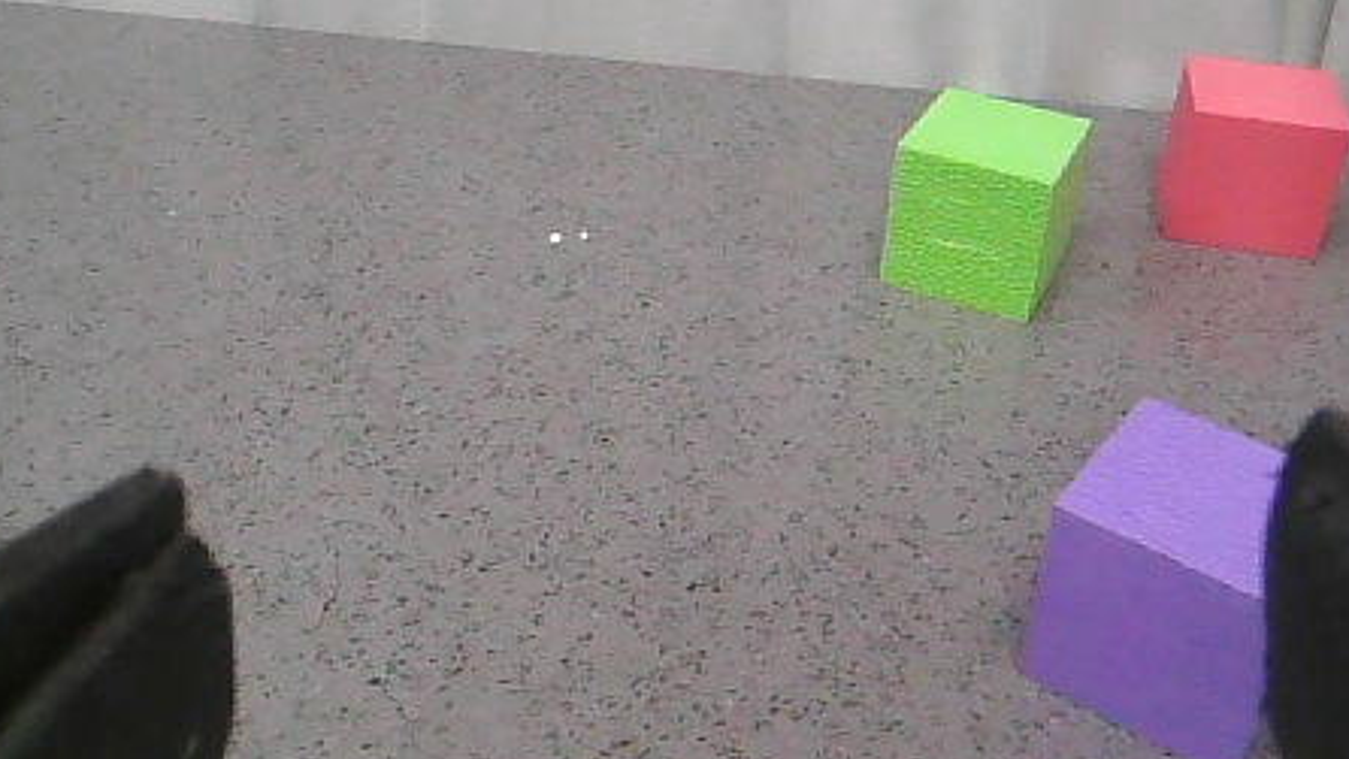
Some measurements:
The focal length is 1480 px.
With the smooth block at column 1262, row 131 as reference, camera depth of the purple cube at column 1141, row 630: closer.
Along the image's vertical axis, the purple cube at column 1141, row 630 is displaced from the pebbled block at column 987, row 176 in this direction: down.
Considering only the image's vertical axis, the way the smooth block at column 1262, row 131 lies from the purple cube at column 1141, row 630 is up.
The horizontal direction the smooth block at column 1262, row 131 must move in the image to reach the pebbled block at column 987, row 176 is left.
